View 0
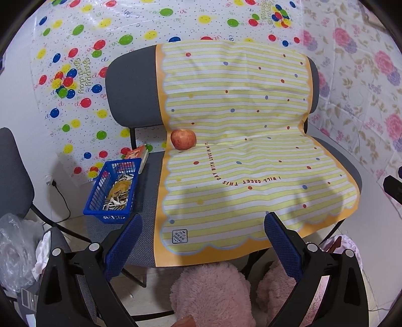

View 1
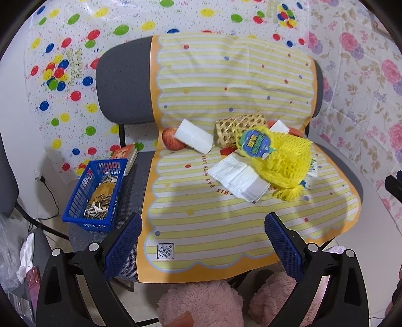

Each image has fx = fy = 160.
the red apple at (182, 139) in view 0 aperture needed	3.3 in
